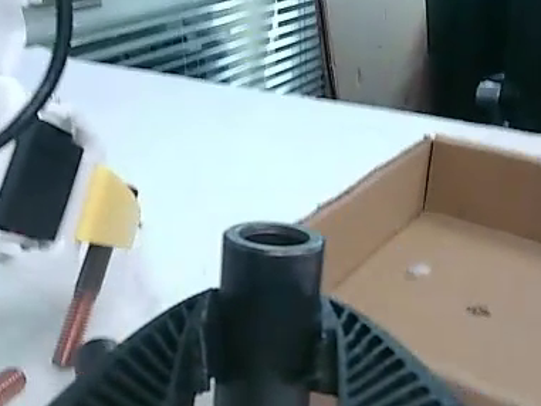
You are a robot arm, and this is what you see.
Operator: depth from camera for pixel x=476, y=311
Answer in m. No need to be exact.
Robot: 0.26
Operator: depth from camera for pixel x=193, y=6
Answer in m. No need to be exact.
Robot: 0.98
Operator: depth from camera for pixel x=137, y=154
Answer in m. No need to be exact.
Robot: 0.45
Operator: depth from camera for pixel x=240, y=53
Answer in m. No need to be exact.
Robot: 1.07
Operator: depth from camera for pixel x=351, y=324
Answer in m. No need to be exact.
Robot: 0.12
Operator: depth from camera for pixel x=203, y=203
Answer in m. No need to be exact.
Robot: 0.38
